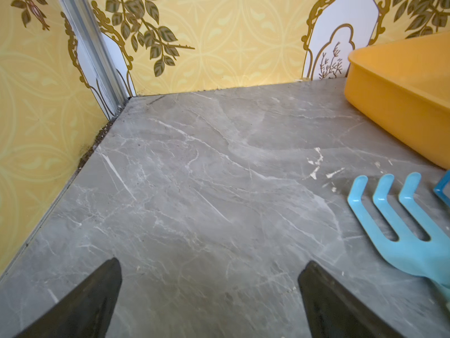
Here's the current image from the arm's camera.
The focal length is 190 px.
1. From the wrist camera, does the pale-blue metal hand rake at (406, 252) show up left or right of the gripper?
right
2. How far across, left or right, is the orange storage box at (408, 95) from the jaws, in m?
right: 0.243 meters
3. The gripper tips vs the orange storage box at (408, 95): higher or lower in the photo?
lower
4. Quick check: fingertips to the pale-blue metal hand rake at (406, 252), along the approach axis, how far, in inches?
2.1 inches
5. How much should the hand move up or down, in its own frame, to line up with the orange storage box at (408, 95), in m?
up: 0.054 meters
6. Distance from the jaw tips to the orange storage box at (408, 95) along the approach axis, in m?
0.174 meters
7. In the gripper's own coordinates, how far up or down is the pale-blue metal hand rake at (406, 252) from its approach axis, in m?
down: 0.053 meters
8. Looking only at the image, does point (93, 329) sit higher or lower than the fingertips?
lower
